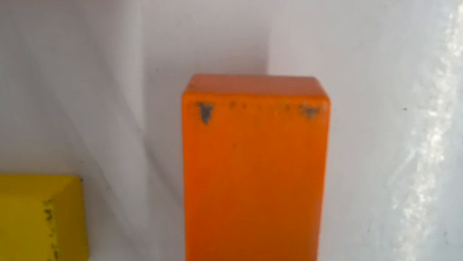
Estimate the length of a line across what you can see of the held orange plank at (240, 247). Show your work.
True span: about 2.7 cm
Opposite edges: (185, 247), (317, 247)
Span in pixels = 317 - 185 = 132 px
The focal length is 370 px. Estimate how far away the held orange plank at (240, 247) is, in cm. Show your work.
Distance = focal length * true span / span in pixels = 370 * 2.7 / 132 = 7.6 cm
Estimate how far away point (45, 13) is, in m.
0.10
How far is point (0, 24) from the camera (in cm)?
10.6
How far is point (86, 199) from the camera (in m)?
0.12
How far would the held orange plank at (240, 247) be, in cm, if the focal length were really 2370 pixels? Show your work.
Distance = focal length * true span / span in pixels = 2370 * 2.7 / 132 = 48.5 cm
